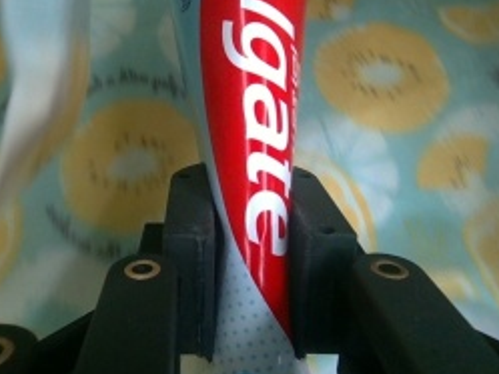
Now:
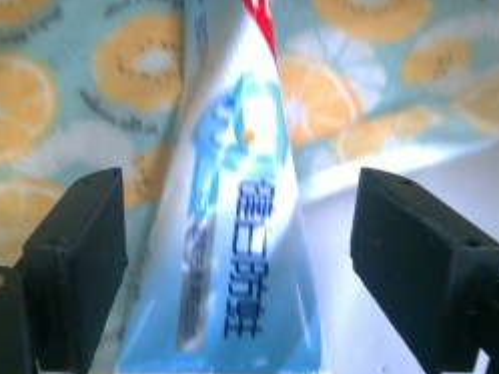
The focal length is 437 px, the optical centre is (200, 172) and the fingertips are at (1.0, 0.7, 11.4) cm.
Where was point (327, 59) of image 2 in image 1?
[334, 157]
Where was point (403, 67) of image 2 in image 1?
[418, 166]
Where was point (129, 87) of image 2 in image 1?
[103, 199]
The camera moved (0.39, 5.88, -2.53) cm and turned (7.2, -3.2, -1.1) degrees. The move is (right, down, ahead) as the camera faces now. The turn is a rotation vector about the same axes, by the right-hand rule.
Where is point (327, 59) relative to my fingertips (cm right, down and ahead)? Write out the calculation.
In image 1: (334, 157)
Lens distortion: small
Without the rotation = (334, 157) rotated by (-7.2, 3.2, 1.1) degrees = (362, 215)
Shift in y = 215 − 59 = 156 px
Pixels from centre = 215 − 172 = 43 px
Depth = (focal length × move down − pixels from centre × move ahead) / shift = (437 × 5.88 − 43 × (-2.53)) / 156 = (2569.56 − (-108.79)) / 156 = 2678.35 / 156 = 17.2 cm
Right of the camera = (x − centre x) × depth / focal length = (327 − 200) × 17.2 / 437 = 5.0 cm
Down from the camera = (y − centre y) × depth / focal length = (59 − 172) × 17.2 / 437 = -4.4 cm
Offset = (right, down, depth) − fingertips = (5.0, -4.4, 17.2) − (1.0, 0.7, 11.4) = (4.0, -5.1, 5.8) cm
Would the fingertips close on that exact spot? no
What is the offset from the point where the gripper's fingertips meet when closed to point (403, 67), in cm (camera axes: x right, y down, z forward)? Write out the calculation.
In image 1: (418, 166)
Lens distortion: small
Without the rotation = (418, 166) rotated by (-7.2, 3.2, 1.1) degrees = (451, 226)
Shift in y = 226 − 67 = 159 px
Pixels from centre = 226 − 172 = 54 px
Depth = (focal length × move down − pixels from centre × move ahead) / shift = (437 × 5.88 − 54 × (-2.53)) / 159 = (2569.56 − (-136.62)) / 159 = 2706.18 / 159 = 17.0 cm
Right of the camera = (x − centre x) × depth / focal length = (403 − 200) × 17.0 / 437 = 7.9 cm
Down from the camera = (y − centre y) × depth / focal length = (67 − 172) × 17.0 / 437 = -4.1 cm
Offset = (right, down, depth) − fingertips = (7.9, -4.1, 17.0) − (1.0, 0.7, 11.4) = (6.9, -4.8, 5.6) cm
Would the fingertips close on that exact spot? no
